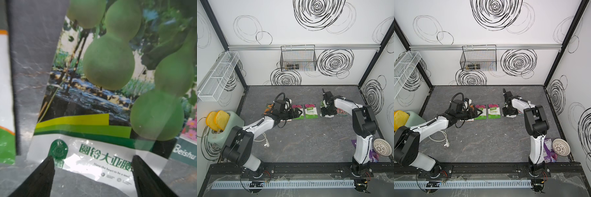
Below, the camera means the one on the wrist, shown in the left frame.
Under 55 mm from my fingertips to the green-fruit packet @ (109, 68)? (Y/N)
N

